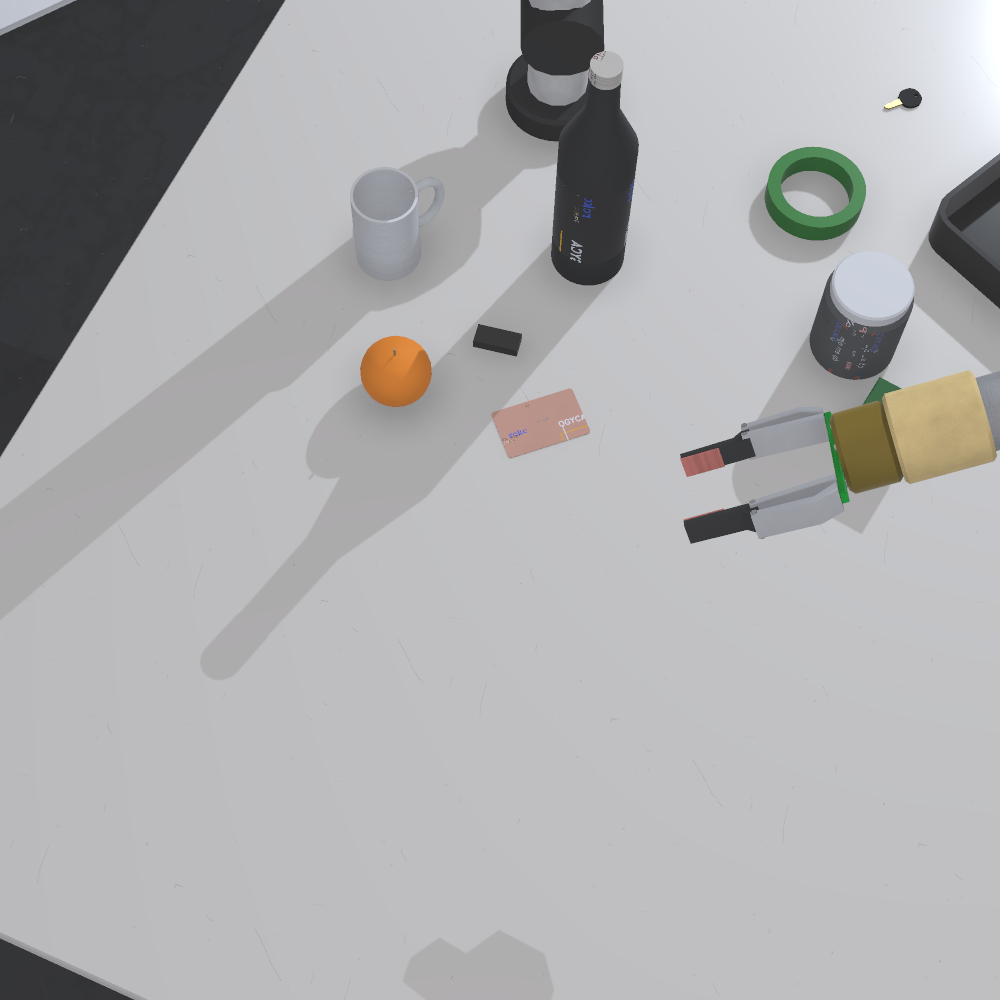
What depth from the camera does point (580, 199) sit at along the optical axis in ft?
5.624

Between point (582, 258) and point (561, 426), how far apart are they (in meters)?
0.174

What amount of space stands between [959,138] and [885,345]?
0.331 m

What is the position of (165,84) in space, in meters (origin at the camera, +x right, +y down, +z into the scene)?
(-0.522, -0.648, 2.794)

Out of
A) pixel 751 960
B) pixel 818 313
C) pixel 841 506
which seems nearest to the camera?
pixel 841 506

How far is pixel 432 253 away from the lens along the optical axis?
1858mm

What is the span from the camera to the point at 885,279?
67.54 inches

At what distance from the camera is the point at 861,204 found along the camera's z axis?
186.3cm

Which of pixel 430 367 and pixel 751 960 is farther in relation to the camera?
pixel 430 367

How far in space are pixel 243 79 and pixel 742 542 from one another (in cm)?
75.4

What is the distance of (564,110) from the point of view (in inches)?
74.73

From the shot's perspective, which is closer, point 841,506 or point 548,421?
point 841,506

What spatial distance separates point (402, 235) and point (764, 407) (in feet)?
1.308

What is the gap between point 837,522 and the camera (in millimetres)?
1729

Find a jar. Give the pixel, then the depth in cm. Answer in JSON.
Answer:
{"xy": [862, 315], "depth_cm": 169.8}

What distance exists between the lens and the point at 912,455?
1.391 m

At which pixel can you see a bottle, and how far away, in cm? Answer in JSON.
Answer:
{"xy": [595, 181], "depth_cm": 168.3}

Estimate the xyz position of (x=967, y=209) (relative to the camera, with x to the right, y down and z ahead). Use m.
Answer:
(0.493, -0.306, 1.888)

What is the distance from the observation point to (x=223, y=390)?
1784 millimetres
